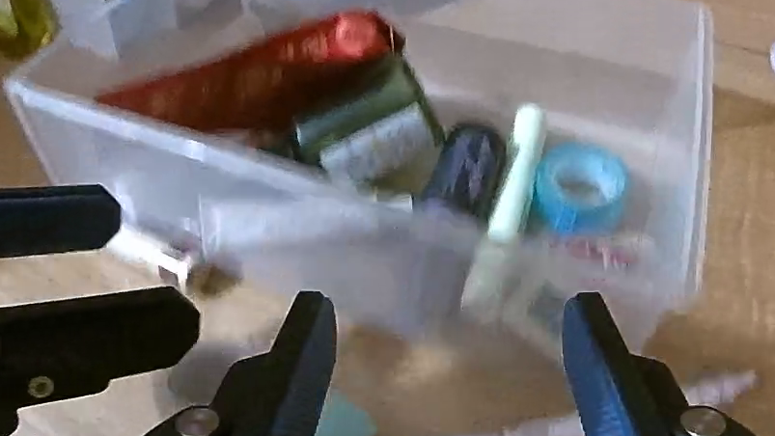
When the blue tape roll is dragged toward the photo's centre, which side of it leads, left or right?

left

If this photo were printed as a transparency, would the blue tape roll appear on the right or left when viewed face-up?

right

